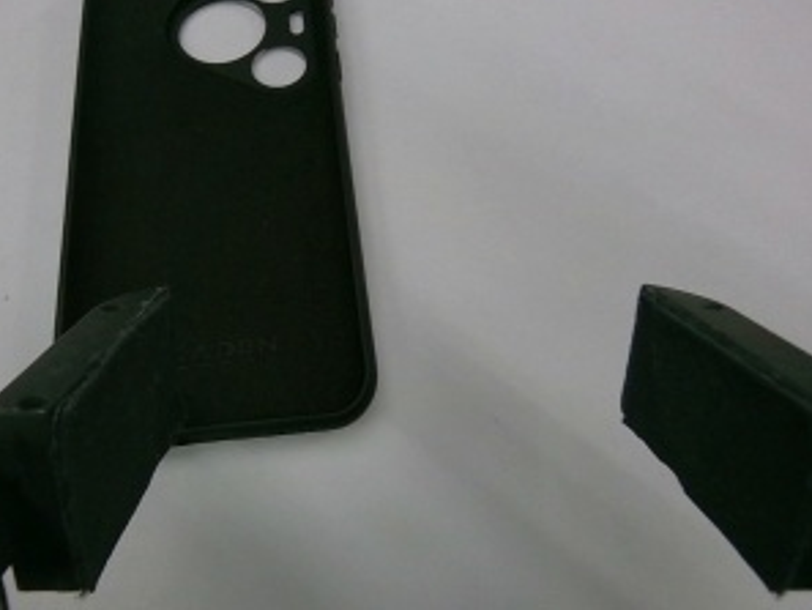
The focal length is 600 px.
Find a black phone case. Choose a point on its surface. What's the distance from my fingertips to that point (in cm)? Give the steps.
Where the fingertips would meet: pixel (398, 315), depth ≈ 11.2 cm
Black phone case: pixel (214, 211), depth ≈ 16.7 cm
Forward = object depth − fingertip depth = 16.7 − 11.2 = 5.5 cm
Right of the fingertips ≈ -4.7 cm
Down from the fingertips ≈ -2.6 cm
Distance = √(forward² + right² + down²) = √(5.5² + (-4.7)² + (-2.6)²) = 7.7 cm
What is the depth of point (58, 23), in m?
0.200
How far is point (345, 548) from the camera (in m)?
0.134
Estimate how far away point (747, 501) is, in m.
0.070
